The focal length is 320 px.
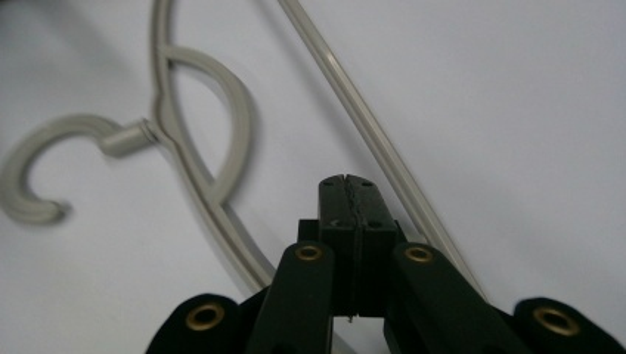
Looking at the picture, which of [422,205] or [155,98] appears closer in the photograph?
[422,205]

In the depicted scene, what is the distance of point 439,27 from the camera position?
8.98 inches

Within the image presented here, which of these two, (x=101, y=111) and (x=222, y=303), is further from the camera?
(x=101, y=111)

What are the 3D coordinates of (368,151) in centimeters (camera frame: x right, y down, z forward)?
(3.2, -1.5, 18.3)

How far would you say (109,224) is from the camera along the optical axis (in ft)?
0.546

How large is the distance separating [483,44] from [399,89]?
0.240ft

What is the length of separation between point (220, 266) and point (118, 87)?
0.468 feet

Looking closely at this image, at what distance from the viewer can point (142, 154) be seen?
0.186 metres

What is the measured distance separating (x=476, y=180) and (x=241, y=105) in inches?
5.61

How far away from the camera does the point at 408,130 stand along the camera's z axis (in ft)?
0.618

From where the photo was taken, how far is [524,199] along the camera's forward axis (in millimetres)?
166

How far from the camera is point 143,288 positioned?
5.96 inches

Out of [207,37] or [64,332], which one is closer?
[64,332]

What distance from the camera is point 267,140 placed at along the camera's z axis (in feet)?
0.616

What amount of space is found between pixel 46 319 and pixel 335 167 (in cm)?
15.6

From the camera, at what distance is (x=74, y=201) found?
0.569 feet

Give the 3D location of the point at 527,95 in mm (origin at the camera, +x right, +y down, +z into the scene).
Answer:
(133, -51, 197)
